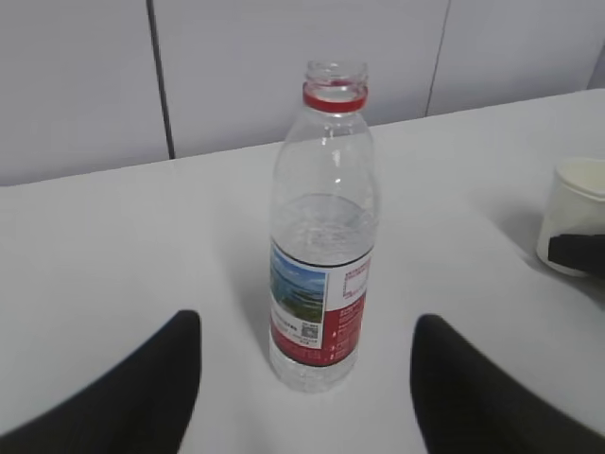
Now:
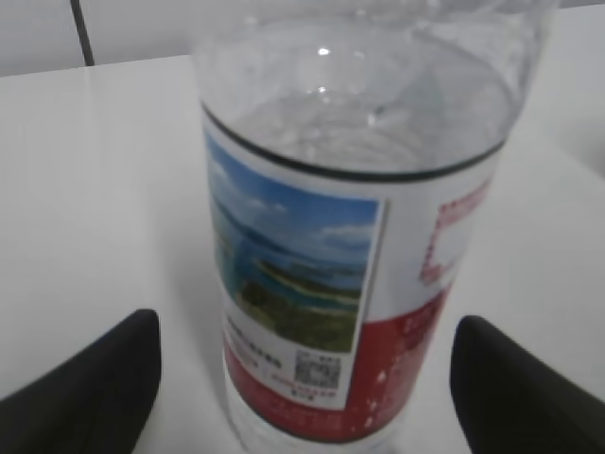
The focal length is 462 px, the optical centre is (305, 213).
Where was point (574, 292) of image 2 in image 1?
[500, 308]
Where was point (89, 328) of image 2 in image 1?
[220, 333]
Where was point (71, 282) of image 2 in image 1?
[208, 310]
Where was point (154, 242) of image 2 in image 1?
[247, 287]
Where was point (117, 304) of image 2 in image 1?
[232, 321]
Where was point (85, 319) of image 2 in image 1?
[218, 329]
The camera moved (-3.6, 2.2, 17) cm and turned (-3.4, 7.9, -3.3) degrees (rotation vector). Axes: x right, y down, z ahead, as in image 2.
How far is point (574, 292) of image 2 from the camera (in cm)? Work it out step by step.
Match in image 1: (500, 308)
Lens distortion: small
With the camera's turn undone = (500, 308) rotated by (3.4, -7.9, 3.3) degrees = (422, 285)
Disparity in x = 422 - 574 = -152 px
Pixels from centre = 422 - 305 = 117 px
Depth = (focal length * move right - pixels from centre * move ahead) / disparity = (462 * (-3.6) - 117 * 17) / (-152) = (-1663.2 - 1989) / (-152) = -3652.2 / (-152) = 24.0 cm
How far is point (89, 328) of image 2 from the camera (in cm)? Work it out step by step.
Match in image 1: (220, 333)
Lens distortion: small
With the camera's turn undone = (220, 333) rotated by (3.4, -7.9, 3.3) degrees = (147, 301)
Disparity in x = 147 - 89 = 58 px
Pixels from centre = 147 - 305 = -158 px
Depth = (focal length * move right - pixels from centre * move ahead) / disparity = (462 * (-3.6) - (-158) * 17) / 58 = (-1663.2 - (-2686)) / 58 = 1022.8 / 58 = 17.6 cm
